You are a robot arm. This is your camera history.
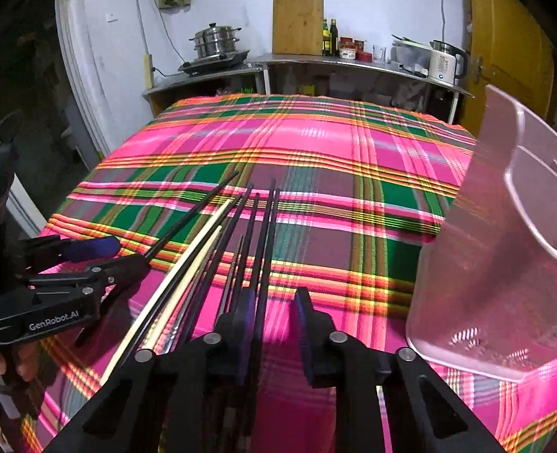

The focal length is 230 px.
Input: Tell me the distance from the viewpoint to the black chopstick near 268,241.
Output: Around 17.6 cm
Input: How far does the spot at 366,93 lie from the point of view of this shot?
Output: Around 117.4 cm
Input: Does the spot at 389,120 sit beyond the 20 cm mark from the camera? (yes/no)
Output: Yes
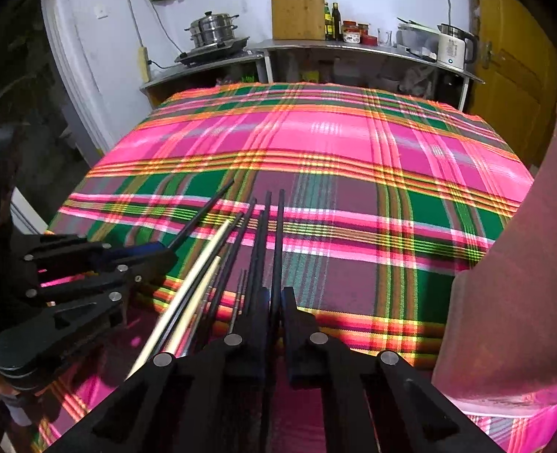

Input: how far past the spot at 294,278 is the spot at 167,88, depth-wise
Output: Around 95.3 cm
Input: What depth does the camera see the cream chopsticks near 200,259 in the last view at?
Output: Around 15.6 cm
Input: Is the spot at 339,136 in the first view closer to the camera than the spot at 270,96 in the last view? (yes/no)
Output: Yes
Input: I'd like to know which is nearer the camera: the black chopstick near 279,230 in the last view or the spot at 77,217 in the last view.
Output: The black chopstick near 279,230 in the last view
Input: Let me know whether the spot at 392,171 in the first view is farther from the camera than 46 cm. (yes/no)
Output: No
